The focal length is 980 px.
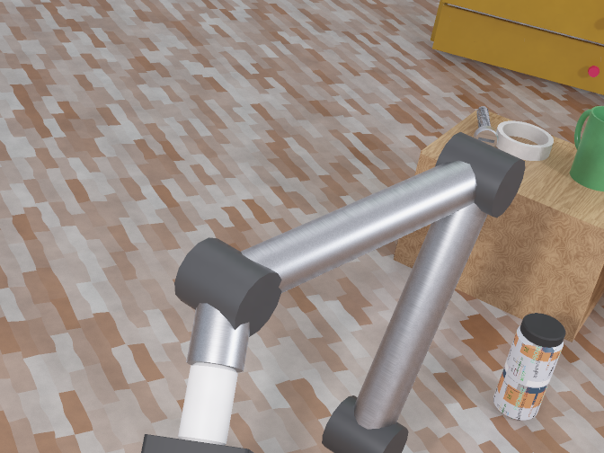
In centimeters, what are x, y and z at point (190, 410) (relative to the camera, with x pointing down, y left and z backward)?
(15.2, 9.2, -81.2)

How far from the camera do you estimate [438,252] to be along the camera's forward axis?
0.978m

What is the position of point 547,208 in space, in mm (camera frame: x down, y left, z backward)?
(-27, -358, -1425)

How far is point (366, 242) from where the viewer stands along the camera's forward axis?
894 mm

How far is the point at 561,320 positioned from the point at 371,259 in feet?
1.032

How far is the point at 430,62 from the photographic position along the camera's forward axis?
240.2 centimetres

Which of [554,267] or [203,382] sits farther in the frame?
[554,267]

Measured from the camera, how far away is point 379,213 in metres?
0.901

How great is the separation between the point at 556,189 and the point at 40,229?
788mm

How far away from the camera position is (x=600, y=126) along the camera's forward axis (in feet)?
4.767

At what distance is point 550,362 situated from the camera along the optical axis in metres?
1.258

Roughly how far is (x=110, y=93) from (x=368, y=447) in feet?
3.781

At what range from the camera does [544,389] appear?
128.8cm

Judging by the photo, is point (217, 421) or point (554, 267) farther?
point (554, 267)

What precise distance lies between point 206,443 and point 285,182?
101.0cm

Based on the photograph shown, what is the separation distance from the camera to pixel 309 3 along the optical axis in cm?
262.6
